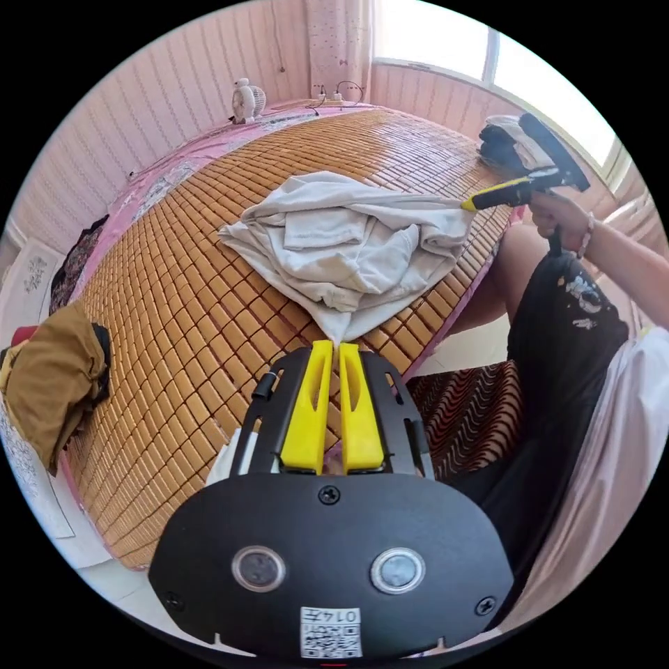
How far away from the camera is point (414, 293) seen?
252mm

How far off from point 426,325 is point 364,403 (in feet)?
0.657

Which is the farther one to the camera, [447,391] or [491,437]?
[447,391]

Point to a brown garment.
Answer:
(52, 376)

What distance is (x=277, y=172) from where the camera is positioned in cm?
35.7

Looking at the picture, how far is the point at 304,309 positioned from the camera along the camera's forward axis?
247 mm

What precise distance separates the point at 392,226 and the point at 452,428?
0.362 m

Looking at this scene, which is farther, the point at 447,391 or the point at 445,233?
the point at 447,391

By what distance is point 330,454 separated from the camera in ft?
0.696

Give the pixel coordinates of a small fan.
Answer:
(245, 102)

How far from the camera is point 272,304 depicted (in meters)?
0.250

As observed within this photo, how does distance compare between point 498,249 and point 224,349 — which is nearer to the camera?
point 224,349

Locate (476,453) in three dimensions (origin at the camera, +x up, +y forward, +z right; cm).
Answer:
(-16.3, 21.6, 20.6)

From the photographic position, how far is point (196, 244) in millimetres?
295

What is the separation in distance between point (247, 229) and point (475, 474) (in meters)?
0.499

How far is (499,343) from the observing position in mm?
991

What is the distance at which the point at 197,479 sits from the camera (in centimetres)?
18.3

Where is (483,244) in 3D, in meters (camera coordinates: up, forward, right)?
(0.186, 0.286, 0.284)

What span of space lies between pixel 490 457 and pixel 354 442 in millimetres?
267
